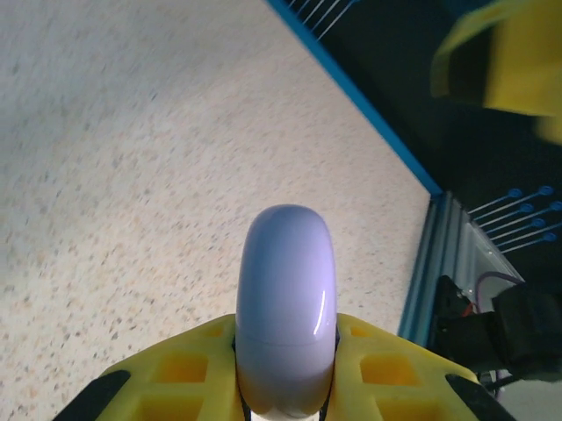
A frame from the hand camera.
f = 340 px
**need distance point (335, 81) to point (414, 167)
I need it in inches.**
8.4 in or so.

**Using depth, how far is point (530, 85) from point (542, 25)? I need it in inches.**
I'd say 0.8 in.

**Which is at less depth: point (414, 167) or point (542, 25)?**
Should be point (542, 25).

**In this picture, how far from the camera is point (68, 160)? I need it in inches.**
About 9.7 in.

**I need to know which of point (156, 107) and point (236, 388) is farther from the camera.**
Point (156, 107), by depth.

